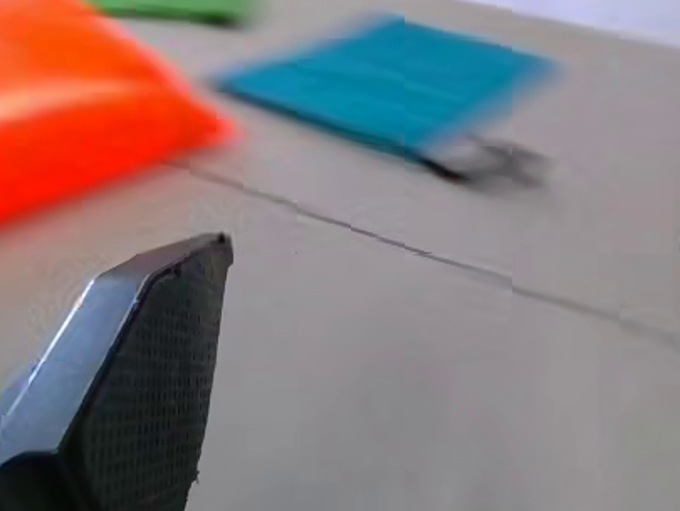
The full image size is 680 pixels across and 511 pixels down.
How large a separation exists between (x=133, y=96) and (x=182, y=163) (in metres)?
0.042

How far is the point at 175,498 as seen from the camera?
3.05 inches

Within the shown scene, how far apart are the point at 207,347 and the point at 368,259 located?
195mm

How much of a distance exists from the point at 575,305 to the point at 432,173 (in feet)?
0.383

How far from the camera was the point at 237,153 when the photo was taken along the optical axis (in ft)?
1.169

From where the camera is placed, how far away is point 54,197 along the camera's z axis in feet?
0.968

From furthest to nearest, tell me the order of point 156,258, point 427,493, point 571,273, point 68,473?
point 571,273, point 427,493, point 156,258, point 68,473

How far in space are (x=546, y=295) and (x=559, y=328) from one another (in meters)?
0.021

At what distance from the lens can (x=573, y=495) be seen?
189 mm

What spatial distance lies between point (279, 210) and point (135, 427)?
0.247 meters

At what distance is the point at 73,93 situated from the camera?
30.7 centimetres

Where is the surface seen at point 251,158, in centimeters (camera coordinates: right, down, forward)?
(-4.6, -5.1, 35.2)

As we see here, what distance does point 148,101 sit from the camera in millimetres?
316

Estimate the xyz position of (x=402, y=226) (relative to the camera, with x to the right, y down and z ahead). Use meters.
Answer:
(0.029, -0.014, 0.306)

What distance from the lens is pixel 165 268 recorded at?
79 mm

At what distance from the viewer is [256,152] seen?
36.0 cm

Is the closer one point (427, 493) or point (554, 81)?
point (427, 493)

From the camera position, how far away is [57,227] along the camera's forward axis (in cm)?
29.0

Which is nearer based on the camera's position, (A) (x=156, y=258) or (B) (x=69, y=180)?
(A) (x=156, y=258)

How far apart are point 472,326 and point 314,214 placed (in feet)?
0.325

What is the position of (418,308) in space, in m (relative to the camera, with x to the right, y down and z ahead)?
(0.031, 0.020, 0.258)

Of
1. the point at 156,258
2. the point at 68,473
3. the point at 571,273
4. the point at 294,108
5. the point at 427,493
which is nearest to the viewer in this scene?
the point at 68,473
